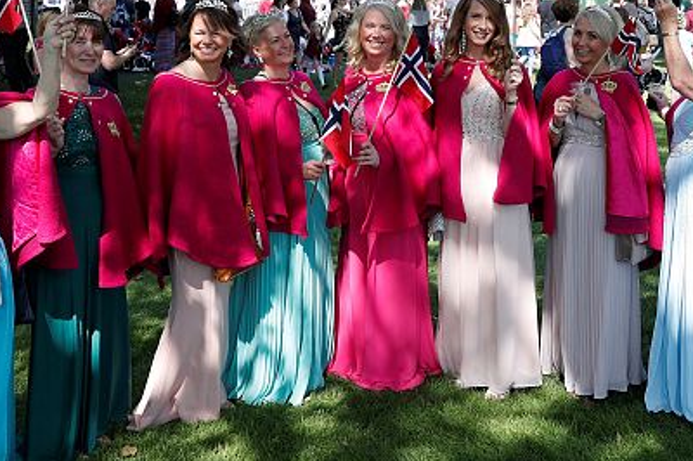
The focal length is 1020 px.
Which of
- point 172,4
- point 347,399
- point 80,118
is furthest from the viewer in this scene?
point 172,4

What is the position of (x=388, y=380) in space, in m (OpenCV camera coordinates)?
(0.27, 0.93, 6.45)

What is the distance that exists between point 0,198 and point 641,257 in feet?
11.8

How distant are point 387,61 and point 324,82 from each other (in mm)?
18446

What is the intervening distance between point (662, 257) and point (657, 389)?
776 millimetres

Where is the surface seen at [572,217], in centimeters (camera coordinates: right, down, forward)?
(138, -8, 614)

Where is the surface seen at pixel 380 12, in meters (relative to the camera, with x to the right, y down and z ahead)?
(0.21, -1.36, 6.32)

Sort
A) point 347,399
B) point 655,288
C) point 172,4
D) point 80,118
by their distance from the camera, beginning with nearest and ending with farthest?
point 80,118 → point 347,399 → point 655,288 → point 172,4

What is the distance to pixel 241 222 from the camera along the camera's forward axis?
5.85 metres

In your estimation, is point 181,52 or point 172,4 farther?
point 172,4

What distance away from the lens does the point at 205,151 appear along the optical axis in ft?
18.9

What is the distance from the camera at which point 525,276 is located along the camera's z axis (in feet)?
20.9

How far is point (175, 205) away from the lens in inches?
226

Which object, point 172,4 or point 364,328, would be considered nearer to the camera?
point 364,328

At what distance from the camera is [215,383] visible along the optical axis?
606 centimetres

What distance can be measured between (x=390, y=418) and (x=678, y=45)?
105 inches

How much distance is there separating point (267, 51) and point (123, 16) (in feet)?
80.8

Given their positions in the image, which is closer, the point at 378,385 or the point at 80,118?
the point at 80,118

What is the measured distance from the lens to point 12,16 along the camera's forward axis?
5.50 meters

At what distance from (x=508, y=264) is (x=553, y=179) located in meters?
0.60

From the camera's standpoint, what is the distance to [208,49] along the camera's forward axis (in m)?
5.69

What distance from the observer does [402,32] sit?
644 cm

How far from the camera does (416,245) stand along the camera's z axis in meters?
6.45
